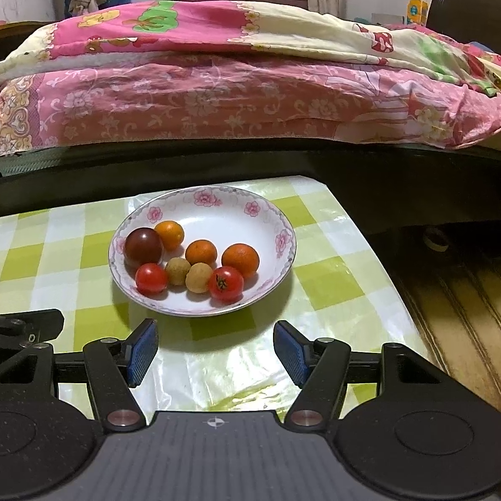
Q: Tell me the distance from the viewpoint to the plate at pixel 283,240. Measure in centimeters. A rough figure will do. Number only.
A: 30
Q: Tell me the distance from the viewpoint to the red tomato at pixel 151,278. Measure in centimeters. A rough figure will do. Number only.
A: 27
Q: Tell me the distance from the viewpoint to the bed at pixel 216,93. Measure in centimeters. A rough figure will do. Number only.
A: 35
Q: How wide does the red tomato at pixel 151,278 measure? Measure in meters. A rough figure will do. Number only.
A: 0.03
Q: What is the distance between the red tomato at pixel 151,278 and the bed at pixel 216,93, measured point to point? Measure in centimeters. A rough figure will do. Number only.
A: 24
